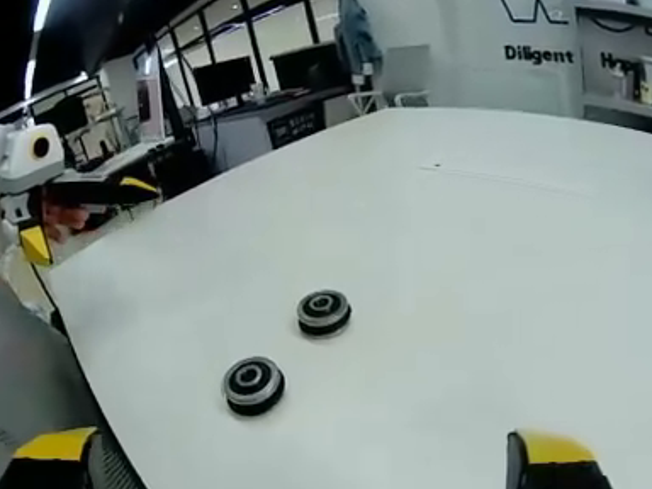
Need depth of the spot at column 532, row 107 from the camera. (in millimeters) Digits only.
1005
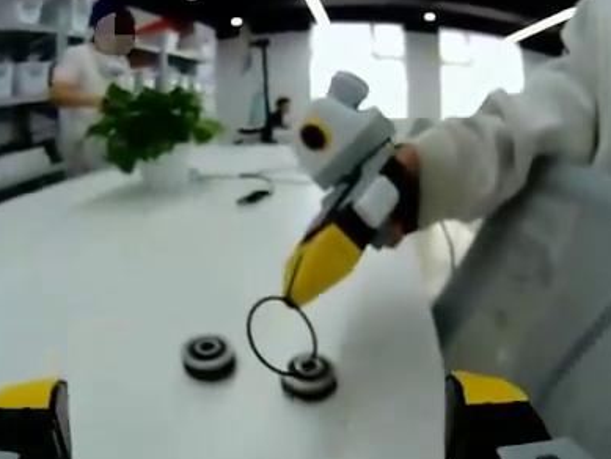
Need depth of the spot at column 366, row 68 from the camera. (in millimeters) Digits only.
4896
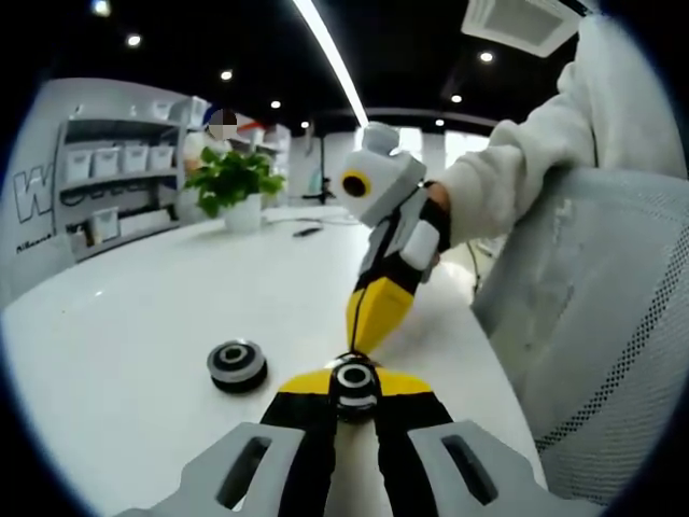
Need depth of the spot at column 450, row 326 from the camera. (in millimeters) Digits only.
200
